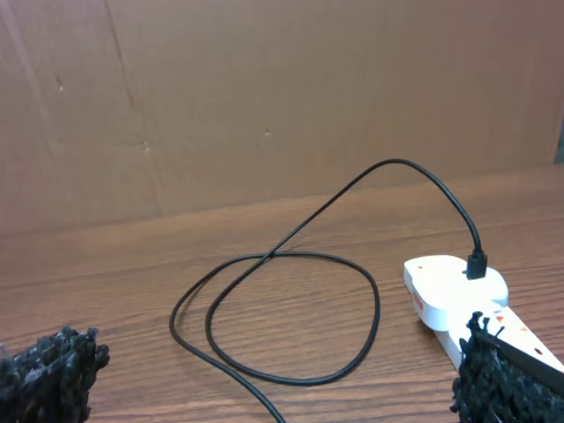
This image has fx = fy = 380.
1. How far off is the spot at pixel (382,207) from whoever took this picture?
0.565 metres.
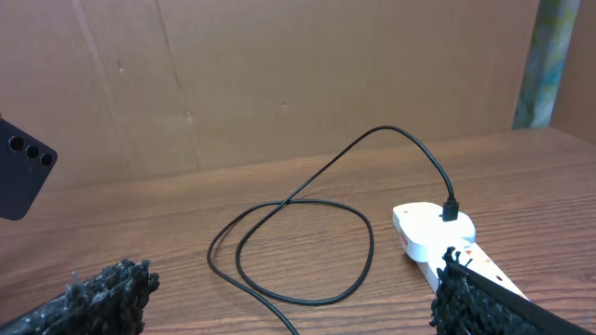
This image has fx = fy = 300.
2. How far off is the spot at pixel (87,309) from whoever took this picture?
0.068 metres.
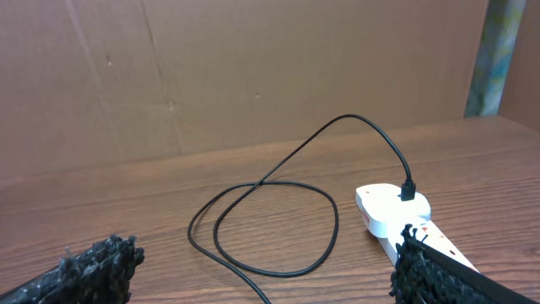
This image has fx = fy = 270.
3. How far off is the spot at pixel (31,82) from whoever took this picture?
0.564 metres.
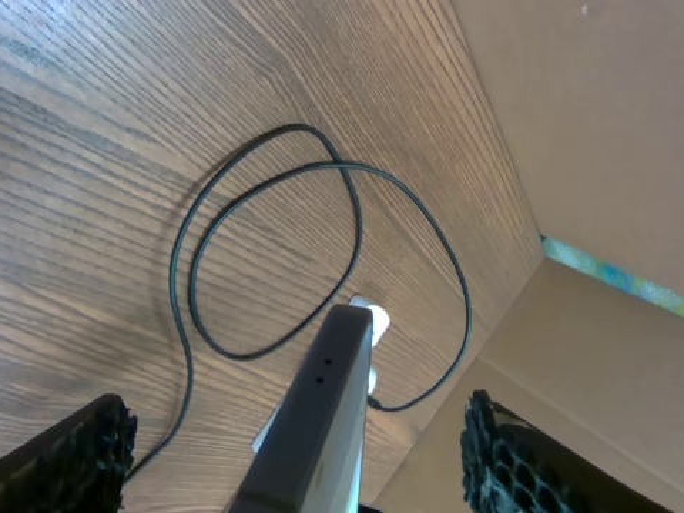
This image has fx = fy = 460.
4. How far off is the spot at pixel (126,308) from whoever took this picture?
0.324 metres.
